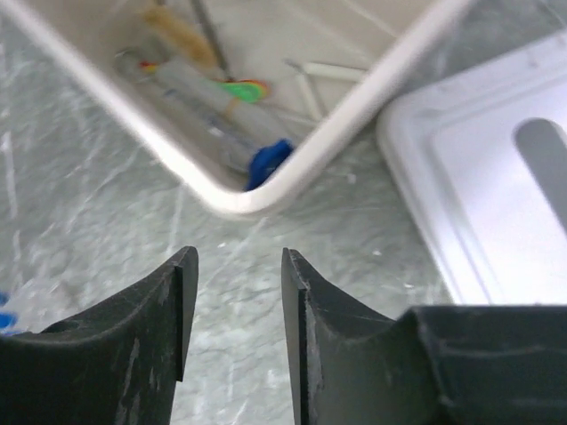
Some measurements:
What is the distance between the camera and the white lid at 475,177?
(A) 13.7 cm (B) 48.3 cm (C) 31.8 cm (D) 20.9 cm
C
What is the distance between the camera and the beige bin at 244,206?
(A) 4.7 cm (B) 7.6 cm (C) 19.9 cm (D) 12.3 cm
C
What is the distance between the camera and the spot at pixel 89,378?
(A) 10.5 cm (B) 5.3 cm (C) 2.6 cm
B
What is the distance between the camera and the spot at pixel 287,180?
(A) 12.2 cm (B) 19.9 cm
B
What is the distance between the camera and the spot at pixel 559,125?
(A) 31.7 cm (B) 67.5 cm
A
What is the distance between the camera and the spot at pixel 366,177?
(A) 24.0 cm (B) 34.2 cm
B
